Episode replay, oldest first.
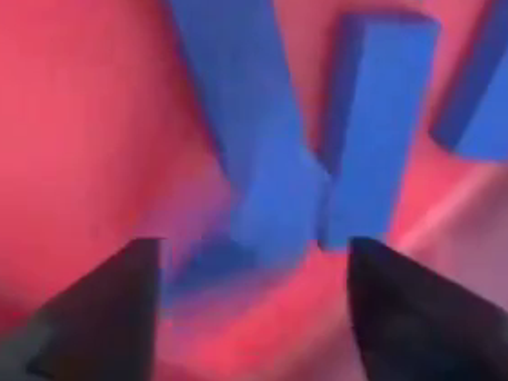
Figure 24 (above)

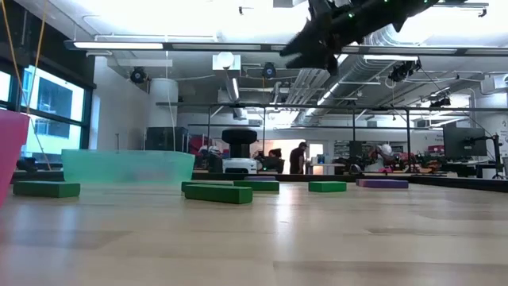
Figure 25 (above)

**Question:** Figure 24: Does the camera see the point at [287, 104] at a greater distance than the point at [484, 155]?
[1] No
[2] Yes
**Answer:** 1

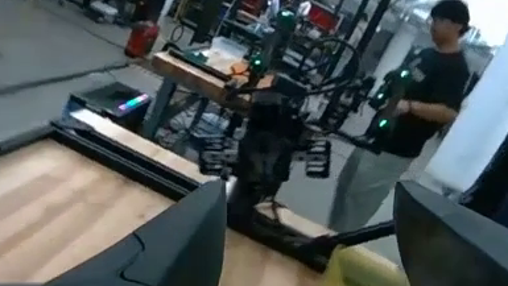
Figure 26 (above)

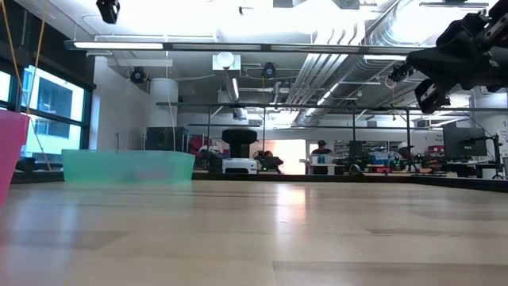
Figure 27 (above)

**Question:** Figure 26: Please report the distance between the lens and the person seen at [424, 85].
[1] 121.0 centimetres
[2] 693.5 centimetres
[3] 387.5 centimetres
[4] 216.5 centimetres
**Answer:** 4

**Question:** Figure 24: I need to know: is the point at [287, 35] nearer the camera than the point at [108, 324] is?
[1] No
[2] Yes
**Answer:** 1

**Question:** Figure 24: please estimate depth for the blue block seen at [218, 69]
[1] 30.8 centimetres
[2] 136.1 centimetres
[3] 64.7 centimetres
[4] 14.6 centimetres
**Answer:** 4

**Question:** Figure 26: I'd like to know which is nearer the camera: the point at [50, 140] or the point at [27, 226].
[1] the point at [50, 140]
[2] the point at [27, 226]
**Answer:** 2

